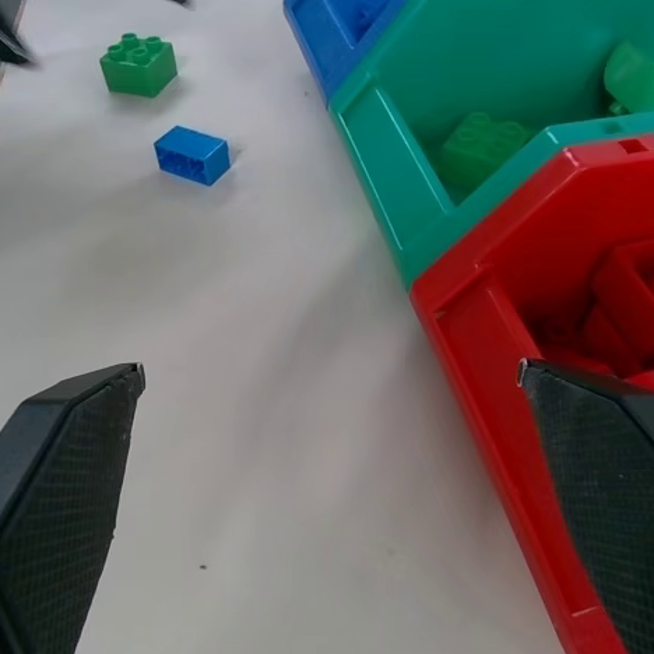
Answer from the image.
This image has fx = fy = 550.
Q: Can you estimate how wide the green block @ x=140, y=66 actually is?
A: 4.3 cm
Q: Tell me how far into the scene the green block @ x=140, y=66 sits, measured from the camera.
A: That's 30.8 cm.
